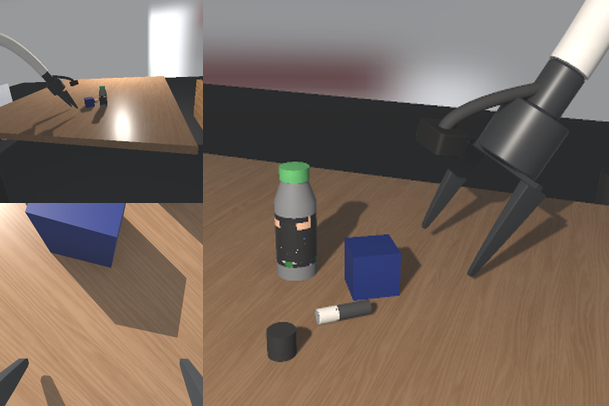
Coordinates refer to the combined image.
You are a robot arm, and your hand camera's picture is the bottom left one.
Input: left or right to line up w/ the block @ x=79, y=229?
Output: left
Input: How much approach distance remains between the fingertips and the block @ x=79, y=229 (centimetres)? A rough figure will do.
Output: 1
